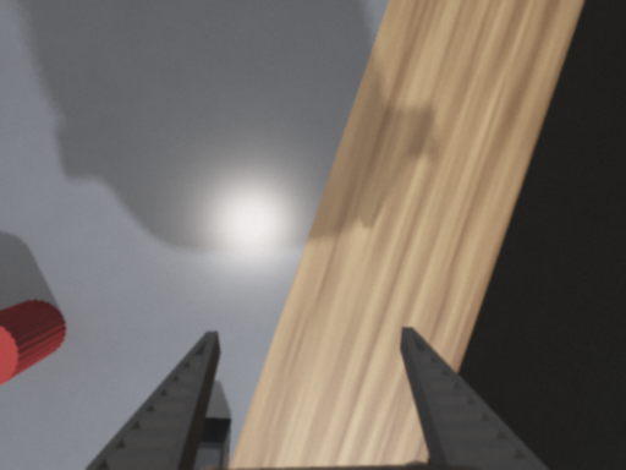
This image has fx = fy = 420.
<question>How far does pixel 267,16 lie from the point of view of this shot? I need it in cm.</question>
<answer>15.8 cm</answer>
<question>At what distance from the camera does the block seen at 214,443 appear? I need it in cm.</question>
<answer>14.9 cm</answer>
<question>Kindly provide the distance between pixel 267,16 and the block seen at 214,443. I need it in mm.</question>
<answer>159 mm</answer>
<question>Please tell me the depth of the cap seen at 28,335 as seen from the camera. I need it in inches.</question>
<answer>5.5 in</answer>
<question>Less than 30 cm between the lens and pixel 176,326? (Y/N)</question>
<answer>Y</answer>
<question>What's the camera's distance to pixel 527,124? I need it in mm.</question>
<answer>168 mm</answer>
